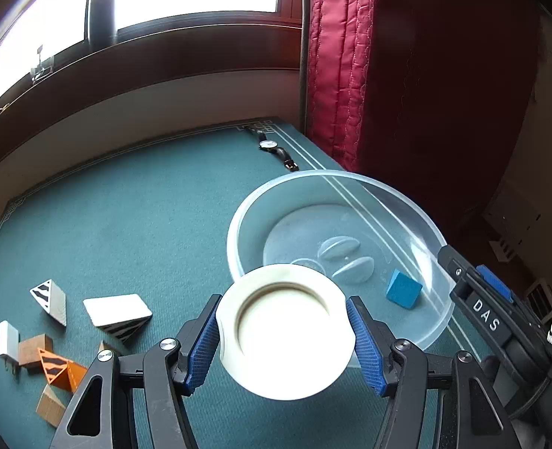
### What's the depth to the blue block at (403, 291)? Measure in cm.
18.7 centimeters or so.

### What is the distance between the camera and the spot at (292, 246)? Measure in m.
That's 0.236 meters.

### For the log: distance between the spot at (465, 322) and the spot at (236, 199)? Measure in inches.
My estimate is 12.3 inches.

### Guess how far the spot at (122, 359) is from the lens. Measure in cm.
Around 6.3 centimeters.

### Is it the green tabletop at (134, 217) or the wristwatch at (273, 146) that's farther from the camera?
Farther: the wristwatch

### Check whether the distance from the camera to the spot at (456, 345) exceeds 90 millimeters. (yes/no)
yes

